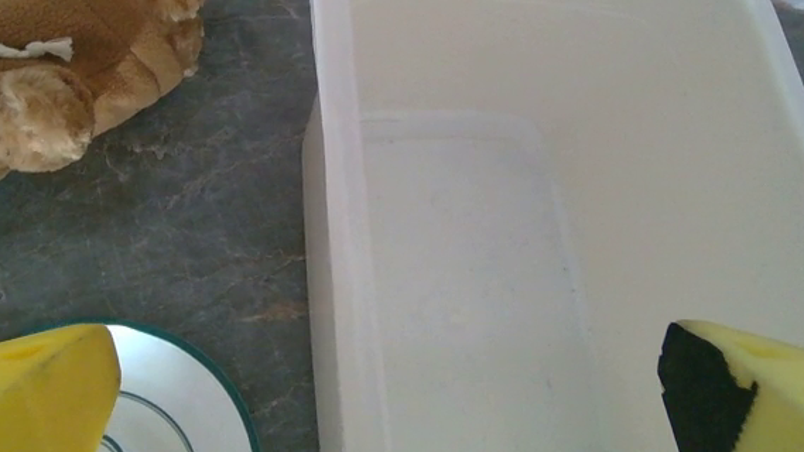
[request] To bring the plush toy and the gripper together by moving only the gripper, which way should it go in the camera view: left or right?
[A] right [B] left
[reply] B
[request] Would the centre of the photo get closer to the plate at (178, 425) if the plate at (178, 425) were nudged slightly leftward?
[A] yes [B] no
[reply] B
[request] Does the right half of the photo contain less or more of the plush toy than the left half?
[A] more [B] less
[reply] B
